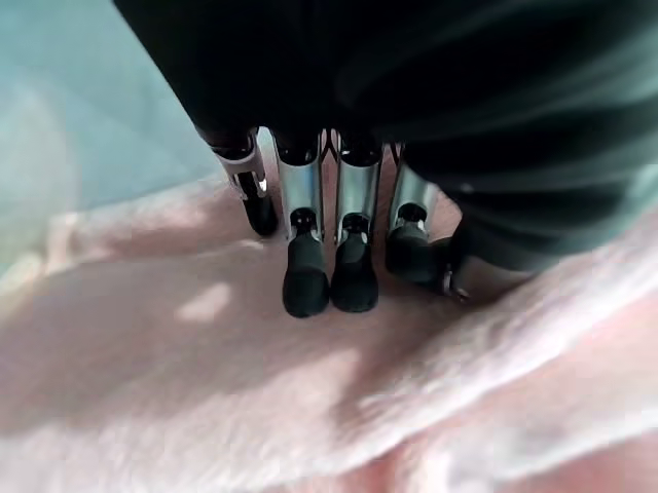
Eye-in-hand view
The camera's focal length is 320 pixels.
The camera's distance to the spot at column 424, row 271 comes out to 10.4 centimetres.
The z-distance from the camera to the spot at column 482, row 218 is 7.0 centimetres.
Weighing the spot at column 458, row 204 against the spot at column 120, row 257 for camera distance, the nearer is the spot at column 458, row 204.
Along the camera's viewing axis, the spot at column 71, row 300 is 16.2 centimetres out.
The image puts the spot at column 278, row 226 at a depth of 15.8 centimetres.
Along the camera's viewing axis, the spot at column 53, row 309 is 15.9 centimetres out.
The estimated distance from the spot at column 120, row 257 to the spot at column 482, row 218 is 17.7 centimetres.
